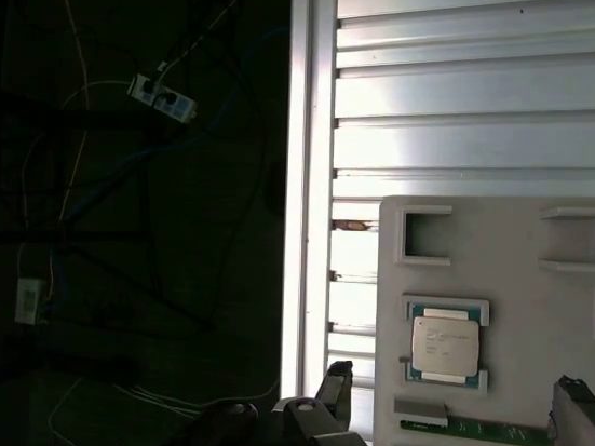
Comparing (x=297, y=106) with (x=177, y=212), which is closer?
(x=297, y=106)

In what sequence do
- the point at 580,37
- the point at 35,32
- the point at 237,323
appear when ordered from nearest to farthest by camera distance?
the point at 580,37, the point at 237,323, the point at 35,32

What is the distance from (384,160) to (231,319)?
3.120 ft

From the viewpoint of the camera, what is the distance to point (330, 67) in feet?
1.09

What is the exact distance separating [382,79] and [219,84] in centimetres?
99.1

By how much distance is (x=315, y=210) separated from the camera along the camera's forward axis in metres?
0.33

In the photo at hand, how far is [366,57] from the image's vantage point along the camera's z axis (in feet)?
1.07

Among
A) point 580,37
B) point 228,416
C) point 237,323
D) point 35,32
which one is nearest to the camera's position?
point 228,416

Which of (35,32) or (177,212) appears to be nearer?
(177,212)

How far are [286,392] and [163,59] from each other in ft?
3.95

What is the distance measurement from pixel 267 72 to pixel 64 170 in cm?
76.1

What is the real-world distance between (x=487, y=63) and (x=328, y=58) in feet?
0.38

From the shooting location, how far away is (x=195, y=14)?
1.25 m

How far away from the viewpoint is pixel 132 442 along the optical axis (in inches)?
49.48

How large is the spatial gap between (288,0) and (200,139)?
456 millimetres

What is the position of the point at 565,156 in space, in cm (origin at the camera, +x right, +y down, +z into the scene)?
(18.0, -4.5, 29.0)

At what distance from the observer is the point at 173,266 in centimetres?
124.7

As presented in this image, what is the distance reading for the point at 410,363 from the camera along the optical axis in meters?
0.30

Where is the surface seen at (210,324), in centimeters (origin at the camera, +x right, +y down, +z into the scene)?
(-24.7, 28.7, 120.3)

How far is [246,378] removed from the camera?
1163 mm

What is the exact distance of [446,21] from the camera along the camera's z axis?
310 mm

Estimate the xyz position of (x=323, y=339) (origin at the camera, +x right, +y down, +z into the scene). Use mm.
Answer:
(20, 89, 329)

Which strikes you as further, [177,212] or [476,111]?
[177,212]
